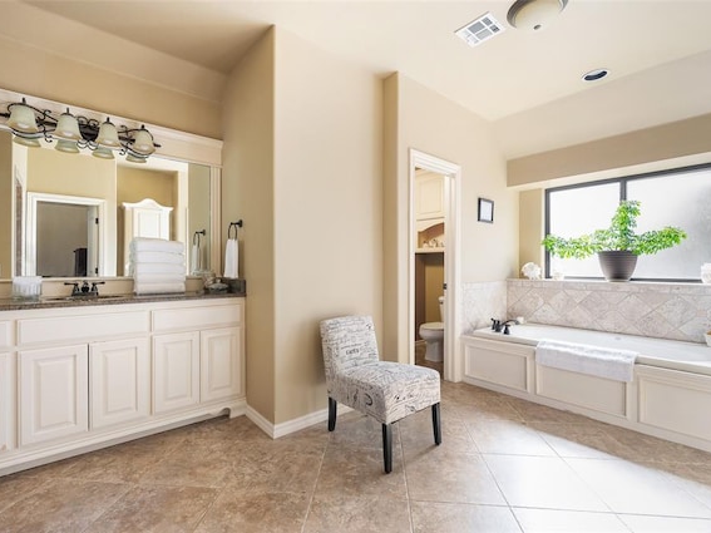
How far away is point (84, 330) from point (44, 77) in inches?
69.0

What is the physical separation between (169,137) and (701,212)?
189 inches

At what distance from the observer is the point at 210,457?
2038 millimetres

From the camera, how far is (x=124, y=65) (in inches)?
97.7

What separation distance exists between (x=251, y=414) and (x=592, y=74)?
3889mm

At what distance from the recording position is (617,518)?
1589 mm

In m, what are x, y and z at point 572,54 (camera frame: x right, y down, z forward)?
(1.63, -1.59, 2.59)

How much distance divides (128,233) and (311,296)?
4.93ft

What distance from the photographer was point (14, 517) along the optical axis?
1.52 metres

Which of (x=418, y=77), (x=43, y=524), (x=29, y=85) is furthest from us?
(x=418, y=77)

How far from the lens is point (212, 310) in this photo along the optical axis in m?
2.50

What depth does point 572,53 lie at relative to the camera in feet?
8.44

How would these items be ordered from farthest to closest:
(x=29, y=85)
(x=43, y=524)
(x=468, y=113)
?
(x=468, y=113) → (x=29, y=85) → (x=43, y=524)

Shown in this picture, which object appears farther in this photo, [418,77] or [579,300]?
[579,300]

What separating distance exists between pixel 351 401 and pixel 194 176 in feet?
7.34

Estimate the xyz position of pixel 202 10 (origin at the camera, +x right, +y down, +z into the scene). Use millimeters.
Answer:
(-978, -1627, 2117)

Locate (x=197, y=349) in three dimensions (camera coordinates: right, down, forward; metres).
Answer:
(-1.16, 0.61, 2.43)

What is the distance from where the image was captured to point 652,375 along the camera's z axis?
2366 millimetres

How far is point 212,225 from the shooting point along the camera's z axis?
9.54ft

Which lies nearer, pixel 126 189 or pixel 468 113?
pixel 126 189

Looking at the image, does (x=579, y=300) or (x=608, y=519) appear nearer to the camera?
(x=608, y=519)

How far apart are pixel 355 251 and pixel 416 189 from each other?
210 centimetres

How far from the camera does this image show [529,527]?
60.0 inches
